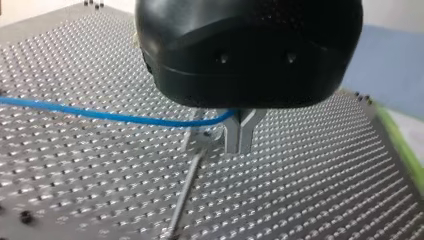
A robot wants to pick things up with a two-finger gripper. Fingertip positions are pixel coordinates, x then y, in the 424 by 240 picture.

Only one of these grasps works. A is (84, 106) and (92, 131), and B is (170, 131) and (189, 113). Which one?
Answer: A

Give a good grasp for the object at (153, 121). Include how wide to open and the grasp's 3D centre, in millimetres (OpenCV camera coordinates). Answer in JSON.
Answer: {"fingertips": [[97, 132], [125, 113]], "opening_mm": 61, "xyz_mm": [-139, -5, 412]}

